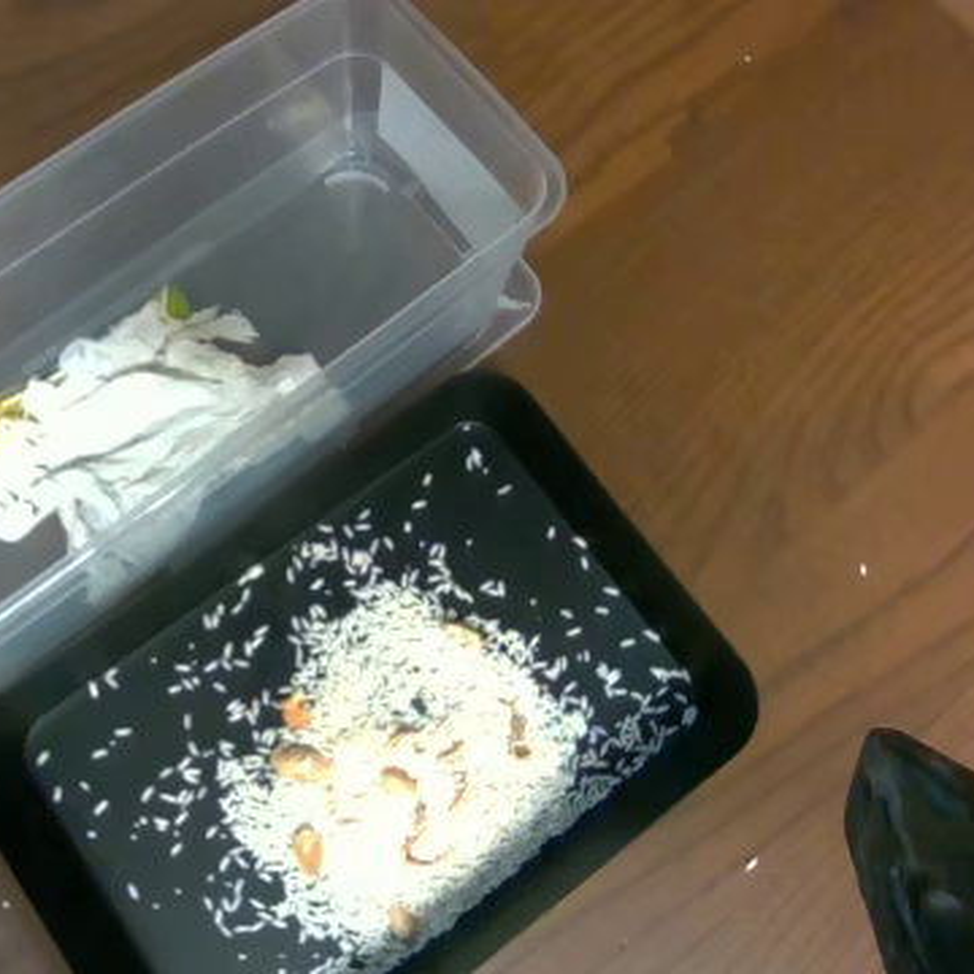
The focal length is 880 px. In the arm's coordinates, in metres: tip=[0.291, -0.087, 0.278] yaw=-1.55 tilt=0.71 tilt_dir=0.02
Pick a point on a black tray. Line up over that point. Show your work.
Black tray: pixel (77, 869)
Where the gripper would land: (406, 756)
Error right in the image ≈ -0.135 m
Error up in the image ≈ -0.046 m
Image right, in the arm's axes = (cos(yaw), sin(yaw)) = (cos(-1.55), sin(-1.55)) = (0.021, -1.000)
Image up, in the arm's axes = (-sin(yaw), cos(yaw)) = (1.000, 0.021)
Move = error right * image right + error up * image up = -0.135 * (0.021, -1.000) + (-0.046) * (1.000, 0.021) = (-0.049, 0.134) m
Goal = tip + move = (0.291, -0.087) + (-0.049, 0.134) = (0.242, 0.047) m
Distance to move = sqrt((-0.049)^2 + 0.134^2) = 0.143 m
Lined up before moving (within 0.02 m)? 0.143 >= 0.02, so no
